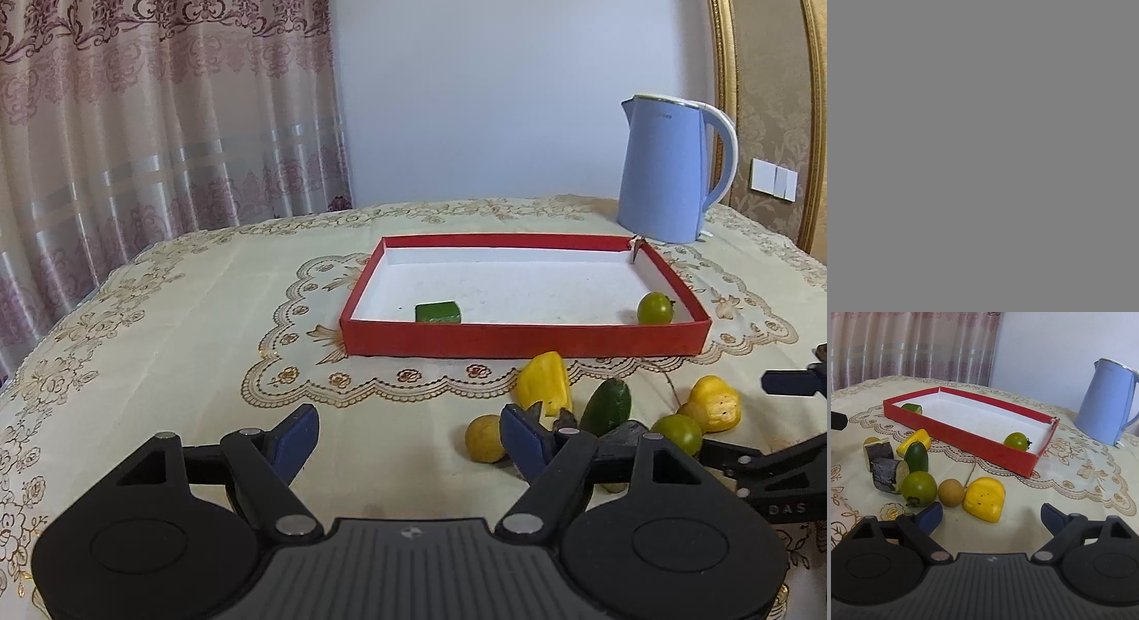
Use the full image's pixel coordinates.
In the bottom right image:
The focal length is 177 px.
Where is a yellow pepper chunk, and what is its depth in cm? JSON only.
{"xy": [984, 499], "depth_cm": 16.2}
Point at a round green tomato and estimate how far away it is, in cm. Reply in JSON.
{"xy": [1016, 441], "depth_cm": 24.6}
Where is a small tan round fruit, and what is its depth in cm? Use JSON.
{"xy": [951, 493], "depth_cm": 15.7}
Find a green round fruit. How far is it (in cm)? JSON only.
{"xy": [918, 488], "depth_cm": 14.4}
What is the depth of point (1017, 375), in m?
1.199
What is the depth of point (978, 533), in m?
0.148
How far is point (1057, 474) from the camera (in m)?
0.250
